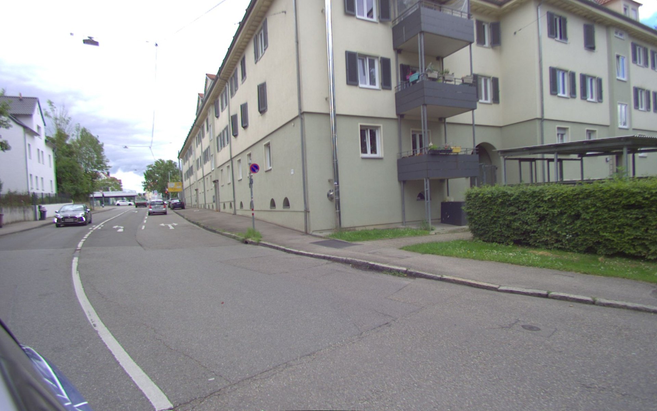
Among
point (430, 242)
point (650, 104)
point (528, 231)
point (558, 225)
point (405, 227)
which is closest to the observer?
point (558, 225)

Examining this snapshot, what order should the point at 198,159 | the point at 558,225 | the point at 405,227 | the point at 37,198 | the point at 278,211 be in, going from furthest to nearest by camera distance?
the point at 198,159
the point at 37,198
the point at 278,211
the point at 405,227
the point at 558,225

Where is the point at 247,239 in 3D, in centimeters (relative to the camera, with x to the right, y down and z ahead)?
(-308, 138, 1376)

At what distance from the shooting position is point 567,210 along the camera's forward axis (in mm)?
8391

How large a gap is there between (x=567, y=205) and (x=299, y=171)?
9.32 m

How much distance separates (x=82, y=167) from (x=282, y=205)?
55.5 m

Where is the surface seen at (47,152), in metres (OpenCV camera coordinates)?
(-32.39, -5.92, 40.04)

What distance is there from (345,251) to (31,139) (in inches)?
1554

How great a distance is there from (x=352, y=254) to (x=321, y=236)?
151 inches

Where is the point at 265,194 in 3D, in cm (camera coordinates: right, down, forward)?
(-325, -52, 1902)

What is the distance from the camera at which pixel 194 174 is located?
47831 mm

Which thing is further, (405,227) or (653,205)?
(405,227)

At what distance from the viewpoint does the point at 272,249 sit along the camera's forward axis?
466 inches

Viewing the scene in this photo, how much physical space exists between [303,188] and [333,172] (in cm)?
141

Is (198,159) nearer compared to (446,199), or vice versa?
(446,199)

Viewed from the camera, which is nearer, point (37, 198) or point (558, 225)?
point (558, 225)

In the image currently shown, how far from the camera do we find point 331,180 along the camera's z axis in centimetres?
1412

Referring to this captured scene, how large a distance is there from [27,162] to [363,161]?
117 ft

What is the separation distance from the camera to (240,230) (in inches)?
662

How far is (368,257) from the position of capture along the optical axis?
9.01 meters

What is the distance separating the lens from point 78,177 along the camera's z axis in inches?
1836

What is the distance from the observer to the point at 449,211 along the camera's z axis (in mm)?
15541

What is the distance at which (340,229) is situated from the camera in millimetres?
13723
